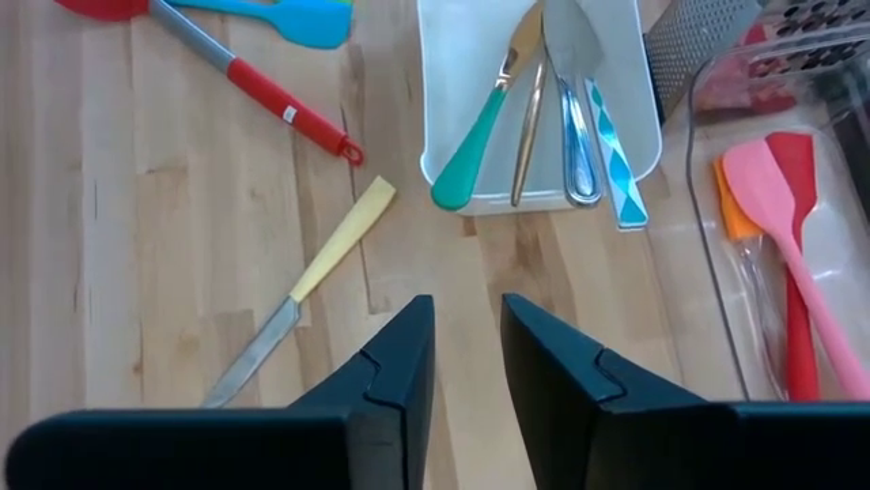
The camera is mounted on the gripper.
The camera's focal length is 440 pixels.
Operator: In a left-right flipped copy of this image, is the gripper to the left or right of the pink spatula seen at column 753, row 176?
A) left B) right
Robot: B
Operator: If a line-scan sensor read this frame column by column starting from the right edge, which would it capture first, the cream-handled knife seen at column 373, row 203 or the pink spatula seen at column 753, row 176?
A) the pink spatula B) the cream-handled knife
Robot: A
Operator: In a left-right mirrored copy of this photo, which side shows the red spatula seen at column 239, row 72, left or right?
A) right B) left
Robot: A
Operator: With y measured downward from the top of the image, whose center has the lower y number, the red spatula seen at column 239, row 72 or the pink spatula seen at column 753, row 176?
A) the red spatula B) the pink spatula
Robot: A
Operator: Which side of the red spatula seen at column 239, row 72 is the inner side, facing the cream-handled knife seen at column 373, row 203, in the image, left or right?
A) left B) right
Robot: B
